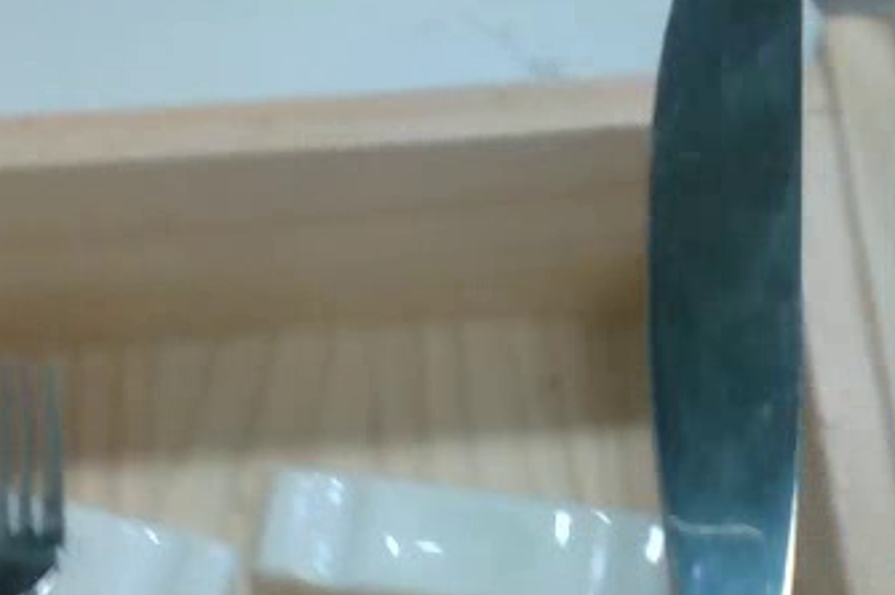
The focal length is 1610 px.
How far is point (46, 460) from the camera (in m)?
0.457
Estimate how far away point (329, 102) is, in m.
0.406
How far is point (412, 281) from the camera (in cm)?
46.1
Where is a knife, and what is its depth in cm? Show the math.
Location: (728, 94)
Opposite edges: (655, 412), (797, 412)
Span in pixels = 797 - 655 = 142 px
Physical span ~ 1.6 cm
Depth = focal length * physical span / span in pixels = 1610 * 1.6 / 142 = 18.1 cm
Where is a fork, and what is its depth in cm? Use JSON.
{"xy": [12, 497], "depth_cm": 45.0}
